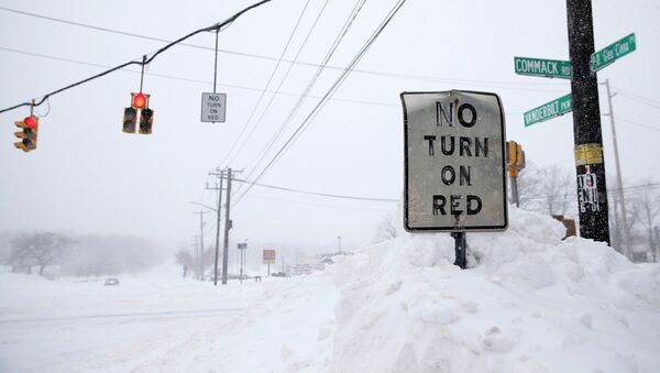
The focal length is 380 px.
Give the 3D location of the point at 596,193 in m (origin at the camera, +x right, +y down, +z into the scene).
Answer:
(3.63, 0.09, 5.19)

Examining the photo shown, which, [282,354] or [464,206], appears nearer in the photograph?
[464,206]

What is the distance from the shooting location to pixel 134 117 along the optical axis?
945 cm

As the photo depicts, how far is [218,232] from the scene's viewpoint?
31688mm

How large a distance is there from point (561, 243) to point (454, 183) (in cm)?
300

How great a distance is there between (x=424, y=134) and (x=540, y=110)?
4.44 m

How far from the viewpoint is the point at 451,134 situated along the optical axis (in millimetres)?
2682

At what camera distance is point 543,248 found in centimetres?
424

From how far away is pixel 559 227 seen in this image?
516 centimetres

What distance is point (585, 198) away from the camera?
527 cm

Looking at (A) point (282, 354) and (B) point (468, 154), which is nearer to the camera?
(B) point (468, 154)

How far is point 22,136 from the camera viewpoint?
34.9 feet

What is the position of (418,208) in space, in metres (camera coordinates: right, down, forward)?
(0.60, 0.15, 2.59)

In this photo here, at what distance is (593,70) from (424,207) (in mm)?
4393

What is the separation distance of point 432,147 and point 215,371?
15.1ft

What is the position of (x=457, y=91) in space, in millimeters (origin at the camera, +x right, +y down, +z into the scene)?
(905, -674, 2717)

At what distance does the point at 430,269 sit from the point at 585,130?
327cm

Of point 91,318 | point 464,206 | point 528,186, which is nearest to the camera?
point 464,206

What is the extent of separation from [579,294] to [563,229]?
1.89m

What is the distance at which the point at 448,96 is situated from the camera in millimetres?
2729

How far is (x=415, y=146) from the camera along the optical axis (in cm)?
262

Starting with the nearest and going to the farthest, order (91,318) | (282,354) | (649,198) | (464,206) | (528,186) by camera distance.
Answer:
(464,206) < (282,354) < (91,318) < (528,186) < (649,198)

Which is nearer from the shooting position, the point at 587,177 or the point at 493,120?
the point at 493,120
